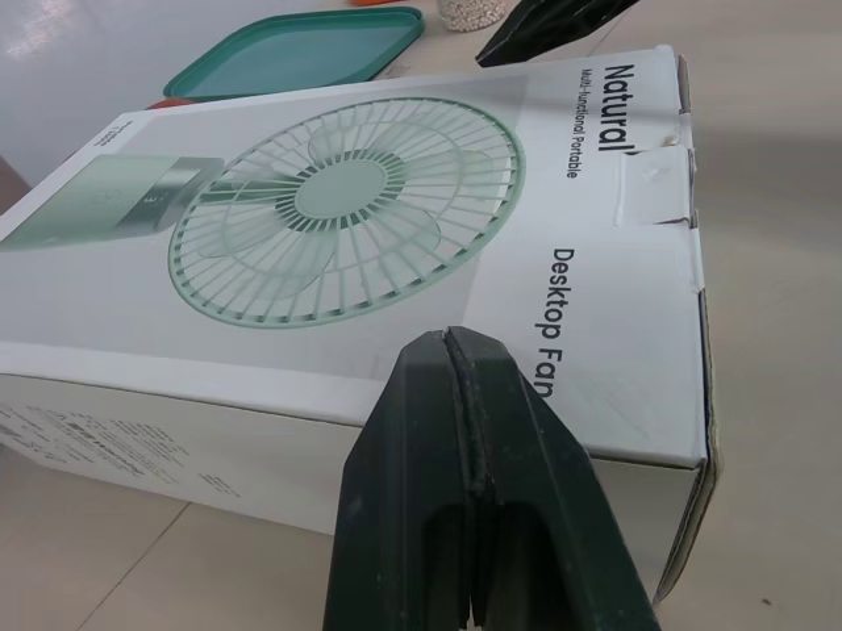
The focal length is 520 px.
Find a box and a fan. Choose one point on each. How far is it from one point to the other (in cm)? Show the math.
Box: pixel (220, 276), depth ~ 14.2 cm
Fan: pixel (363, 203), depth ~ 15.0 cm
Offset across the image ~ 4.5 cm
Depth offset = 15.0 - 14.2 = 0.8 cm
Total distance = sqrt(offset across the image**2 + depth offset**2) = sqrt(4.5**2 + 0.8**2) = 4.6 cm
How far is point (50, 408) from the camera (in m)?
0.15
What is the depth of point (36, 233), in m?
0.18
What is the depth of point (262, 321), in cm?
12.7
